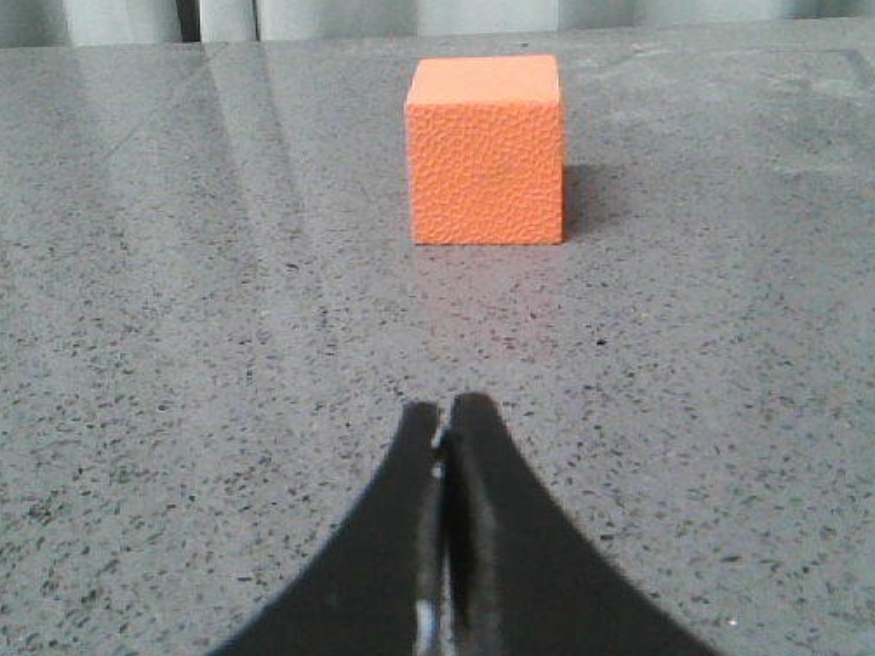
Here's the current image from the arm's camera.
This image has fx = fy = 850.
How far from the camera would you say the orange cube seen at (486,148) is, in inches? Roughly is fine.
Measured from the camera, the orange cube seen at (486,148) is 13 inches away.
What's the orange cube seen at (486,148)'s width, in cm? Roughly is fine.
Measured across, the orange cube seen at (486,148) comes to 6 centimeters.
